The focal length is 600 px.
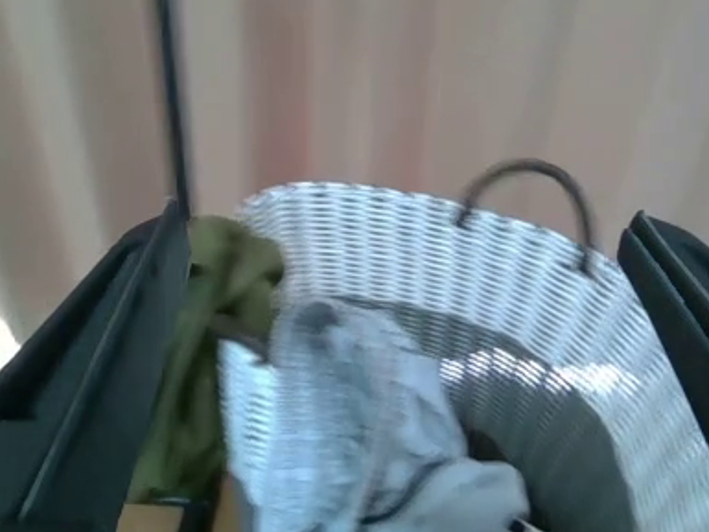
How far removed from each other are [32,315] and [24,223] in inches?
7.26

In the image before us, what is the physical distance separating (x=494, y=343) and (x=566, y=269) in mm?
133

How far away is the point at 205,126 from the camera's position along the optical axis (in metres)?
0.848

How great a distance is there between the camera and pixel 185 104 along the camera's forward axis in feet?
2.693

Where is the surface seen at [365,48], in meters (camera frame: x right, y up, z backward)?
(0.015, 0.296, -0.809)

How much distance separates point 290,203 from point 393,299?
0.173 metres

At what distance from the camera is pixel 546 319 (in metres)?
0.633

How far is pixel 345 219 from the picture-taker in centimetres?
72.2

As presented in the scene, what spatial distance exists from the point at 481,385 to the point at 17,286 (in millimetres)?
744

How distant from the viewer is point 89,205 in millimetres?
909

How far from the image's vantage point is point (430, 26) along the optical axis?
791 mm

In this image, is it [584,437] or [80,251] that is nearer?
[584,437]

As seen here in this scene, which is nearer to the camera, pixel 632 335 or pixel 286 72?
pixel 632 335

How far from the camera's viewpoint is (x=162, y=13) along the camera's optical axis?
0.746 metres

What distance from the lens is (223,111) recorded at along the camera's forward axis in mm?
842

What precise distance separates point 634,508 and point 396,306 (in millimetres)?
340

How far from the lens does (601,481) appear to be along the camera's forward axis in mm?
577

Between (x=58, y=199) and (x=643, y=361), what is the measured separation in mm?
801

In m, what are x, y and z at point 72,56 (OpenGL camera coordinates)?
(-0.366, 0.273, -0.775)

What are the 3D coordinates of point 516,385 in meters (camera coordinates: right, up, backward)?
(0.182, -0.135, -0.673)
